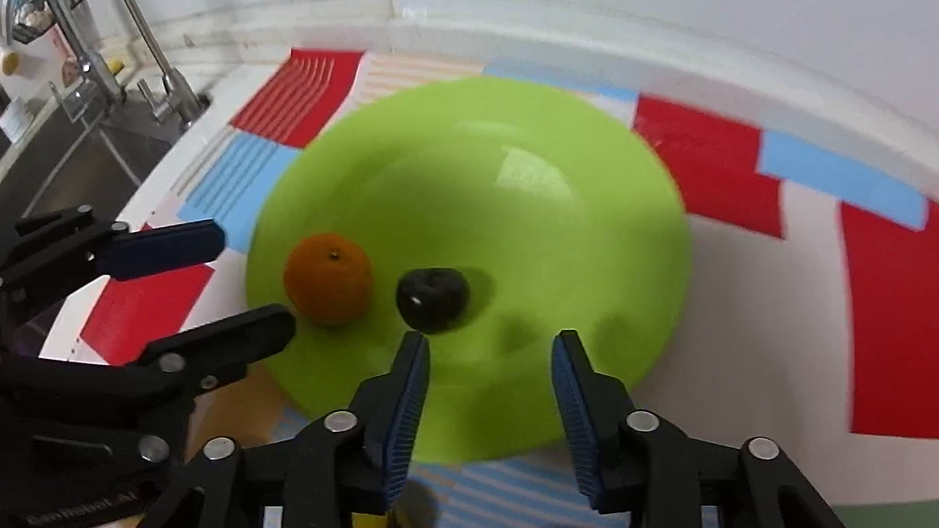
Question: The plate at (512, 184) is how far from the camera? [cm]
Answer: Looks like 22 centimeters.

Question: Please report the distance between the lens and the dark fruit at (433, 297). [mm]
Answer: Depth: 168 millimeters.

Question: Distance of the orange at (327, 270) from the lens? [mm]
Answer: 160 millimeters or so.

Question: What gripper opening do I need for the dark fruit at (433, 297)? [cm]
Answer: I'd say 3 centimeters.

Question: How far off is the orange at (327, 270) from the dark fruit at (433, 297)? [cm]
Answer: Roughly 4 centimeters in a straight line.

